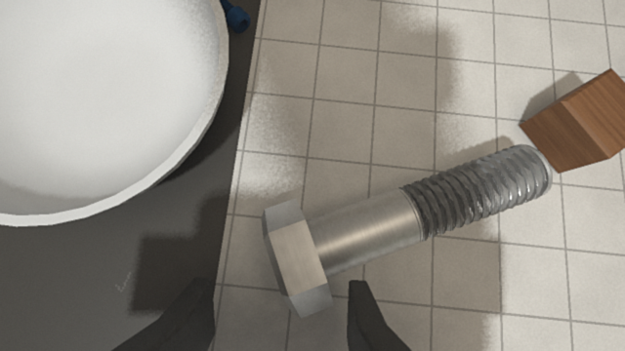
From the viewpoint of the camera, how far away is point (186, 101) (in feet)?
0.407

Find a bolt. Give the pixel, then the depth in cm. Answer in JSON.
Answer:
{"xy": [394, 221], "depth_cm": 9.7}

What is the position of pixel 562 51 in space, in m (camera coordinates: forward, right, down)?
(0.140, 0.109, -0.054)

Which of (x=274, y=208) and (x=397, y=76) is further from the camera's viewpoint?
(x=397, y=76)

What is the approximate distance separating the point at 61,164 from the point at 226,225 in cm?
6.4

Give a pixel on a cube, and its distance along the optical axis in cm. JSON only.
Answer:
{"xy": [581, 124], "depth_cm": 10.8}

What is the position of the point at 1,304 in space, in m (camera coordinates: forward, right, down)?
(0.113, -0.109, 0.045)

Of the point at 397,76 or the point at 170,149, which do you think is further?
the point at 397,76

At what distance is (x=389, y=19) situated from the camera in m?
0.142

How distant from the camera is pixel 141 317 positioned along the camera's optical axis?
0.372 feet

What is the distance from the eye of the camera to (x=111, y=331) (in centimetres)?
11.2

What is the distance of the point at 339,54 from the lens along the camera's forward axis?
13.7 cm

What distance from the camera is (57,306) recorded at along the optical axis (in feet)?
0.372

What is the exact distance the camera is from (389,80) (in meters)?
0.135

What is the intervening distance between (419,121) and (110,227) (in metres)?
0.126

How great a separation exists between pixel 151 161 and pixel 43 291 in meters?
0.060

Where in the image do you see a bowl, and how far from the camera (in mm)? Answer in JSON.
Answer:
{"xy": [102, 99], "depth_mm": 126}

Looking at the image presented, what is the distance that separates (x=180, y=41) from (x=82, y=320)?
109 millimetres

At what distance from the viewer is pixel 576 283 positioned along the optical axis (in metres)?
0.119
